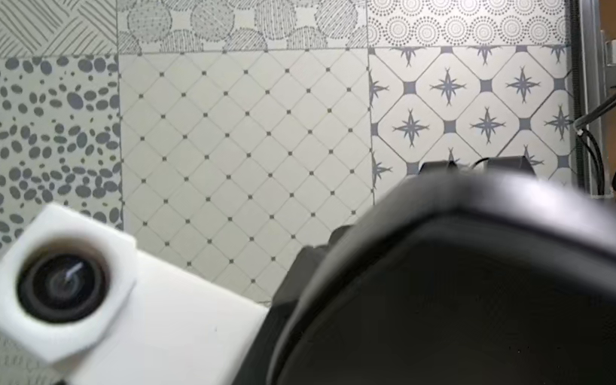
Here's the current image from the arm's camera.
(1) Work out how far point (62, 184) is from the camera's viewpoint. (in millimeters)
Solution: 799
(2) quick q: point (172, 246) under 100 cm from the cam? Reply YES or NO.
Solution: YES.
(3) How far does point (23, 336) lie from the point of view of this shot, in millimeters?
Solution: 155
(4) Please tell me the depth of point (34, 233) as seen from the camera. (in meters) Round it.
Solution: 0.16
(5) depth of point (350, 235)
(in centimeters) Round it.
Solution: 7
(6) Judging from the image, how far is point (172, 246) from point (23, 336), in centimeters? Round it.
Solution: 64
